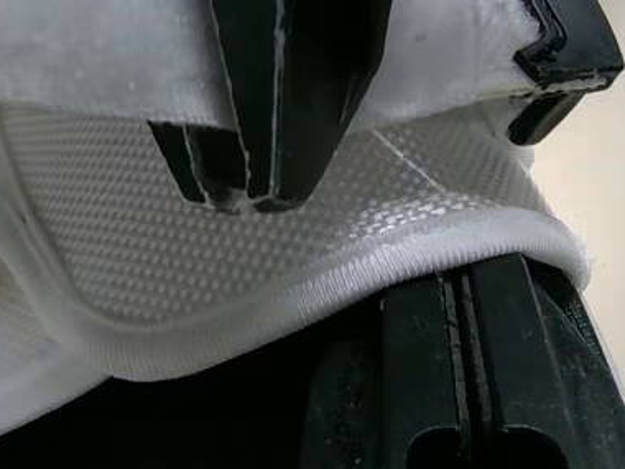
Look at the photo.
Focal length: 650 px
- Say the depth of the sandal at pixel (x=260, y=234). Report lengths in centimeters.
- about 8.4 cm
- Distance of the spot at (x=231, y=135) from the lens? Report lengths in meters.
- about 0.061 m
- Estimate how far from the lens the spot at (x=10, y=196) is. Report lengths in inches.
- about 4.7 in
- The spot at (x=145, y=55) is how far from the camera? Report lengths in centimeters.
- about 5.5 cm
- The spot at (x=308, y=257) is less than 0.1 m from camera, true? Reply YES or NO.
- YES
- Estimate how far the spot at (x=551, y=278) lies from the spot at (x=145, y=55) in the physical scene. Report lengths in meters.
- about 0.054 m
